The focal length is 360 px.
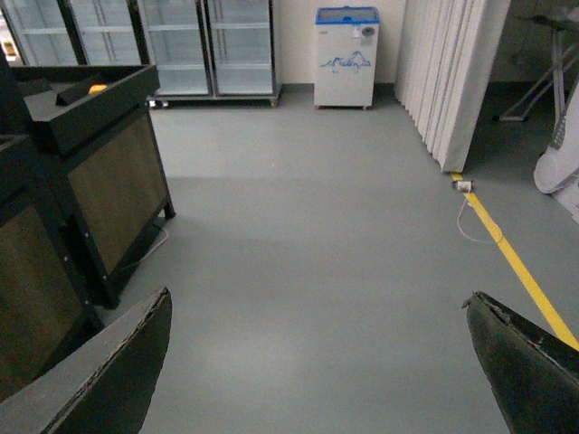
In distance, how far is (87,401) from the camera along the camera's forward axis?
64mm

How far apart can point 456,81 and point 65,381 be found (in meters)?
2.293

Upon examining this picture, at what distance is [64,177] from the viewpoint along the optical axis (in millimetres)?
1032

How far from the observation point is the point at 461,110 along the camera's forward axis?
6.408ft

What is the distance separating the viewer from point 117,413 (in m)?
0.074

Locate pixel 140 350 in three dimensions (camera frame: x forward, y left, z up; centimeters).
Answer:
(8.1, 3.4, -2.9)

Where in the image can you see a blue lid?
(346, 16)

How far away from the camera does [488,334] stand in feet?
0.297

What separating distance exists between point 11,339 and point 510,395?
1.091 m

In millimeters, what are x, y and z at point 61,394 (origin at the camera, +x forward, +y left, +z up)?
(62, 40, -30)

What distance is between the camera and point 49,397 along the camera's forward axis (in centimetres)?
6.1

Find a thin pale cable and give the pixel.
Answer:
(459, 221)

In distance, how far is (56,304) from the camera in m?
1.012

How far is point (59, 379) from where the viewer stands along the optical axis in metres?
0.066

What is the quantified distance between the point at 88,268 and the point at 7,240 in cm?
32.4
